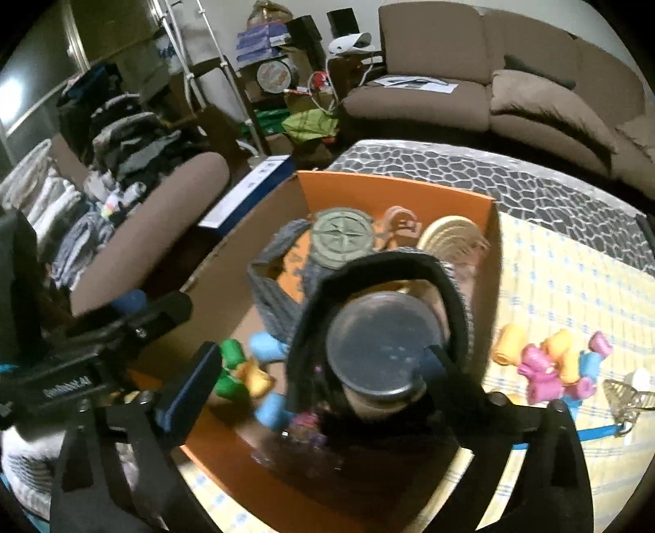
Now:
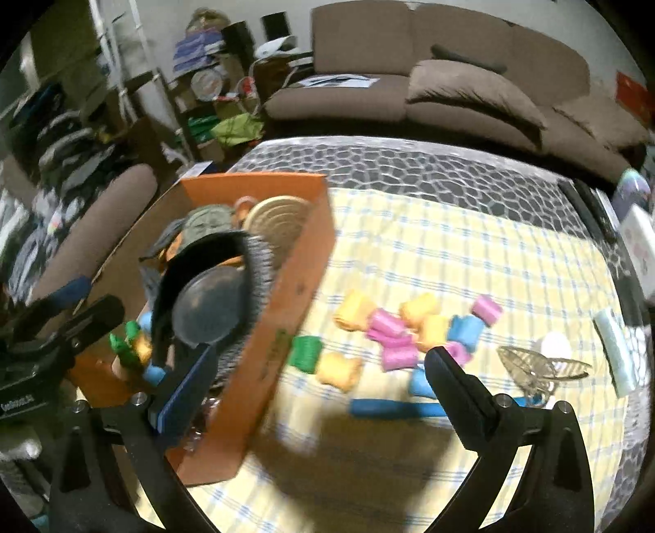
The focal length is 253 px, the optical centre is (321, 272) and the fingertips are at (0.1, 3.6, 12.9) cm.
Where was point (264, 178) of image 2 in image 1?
[421, 189]
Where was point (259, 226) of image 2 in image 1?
[432, 247]
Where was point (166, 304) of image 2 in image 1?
[311, 329]
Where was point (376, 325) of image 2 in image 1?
[528, 360]
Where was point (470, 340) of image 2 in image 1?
[593, 376]
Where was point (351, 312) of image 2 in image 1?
[512, 347]
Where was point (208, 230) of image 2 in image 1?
[346, 239]
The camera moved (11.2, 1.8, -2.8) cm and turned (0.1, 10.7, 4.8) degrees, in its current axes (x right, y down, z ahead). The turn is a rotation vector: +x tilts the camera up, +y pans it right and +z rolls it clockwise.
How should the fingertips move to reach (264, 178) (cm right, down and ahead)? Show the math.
In image 1: (421, 189)
Lens distortion: too large to triangulate
Depth by eye ≈ 26.4 cm
Right of the camera ≈ -6.4 cm
Down from the camera ≈ -10.4 cm
From the fingertips = (right, down, depth) - fingertips = (-6.4, -10.4, 26.4) - (0.1, 3.6, 12.9) = (-6.5, -14.0, 13.5) cm
Is that point where the fingertips would close? no
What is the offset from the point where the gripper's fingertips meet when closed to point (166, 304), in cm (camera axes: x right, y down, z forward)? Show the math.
In image 1: (311, 329)
Lens distortion: too large to triangulate
Depth by eye ≈ 21.1 cm
Right of the camera ≈ -15.1 cm
Down from the camera ≈ 3.1 cm
From the fingertips = (right, down, depth) - fingertips = (-15.1, 3.1, 21.1) - (0.1, 3.6, 12.9) = (-15.2, -0.5, 8.2) cm
Is that point where the fingertips would close? no
